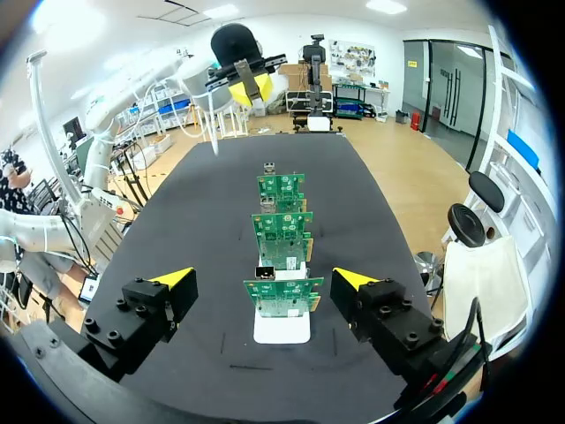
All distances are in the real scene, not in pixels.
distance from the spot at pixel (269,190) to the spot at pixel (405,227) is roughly 150.3 centimetres
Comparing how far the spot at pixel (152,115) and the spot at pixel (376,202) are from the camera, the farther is the spot at pixel (152,115).
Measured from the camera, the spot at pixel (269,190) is 26.7 centimetres away.
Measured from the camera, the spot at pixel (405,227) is 124.8 centimetres away.
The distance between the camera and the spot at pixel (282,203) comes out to 28.2 centimetres.
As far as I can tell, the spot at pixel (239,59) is 22.2 centimetres from the camera.
